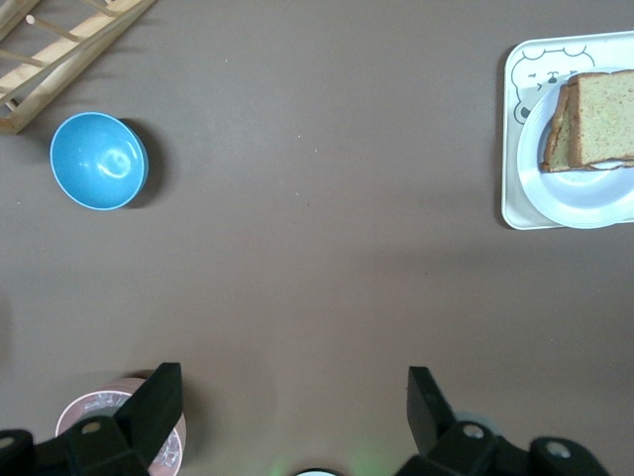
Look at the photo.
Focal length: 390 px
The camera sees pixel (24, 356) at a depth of 26.0 inches.
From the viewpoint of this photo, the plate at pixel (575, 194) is 22.7 inches away.
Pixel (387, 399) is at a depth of 25.9 inches.
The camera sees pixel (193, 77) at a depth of 22.0 inches.
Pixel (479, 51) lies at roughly 21.3 inches from the camera.
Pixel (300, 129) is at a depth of 22.4 inches.
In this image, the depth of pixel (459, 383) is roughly 25.5 inches.
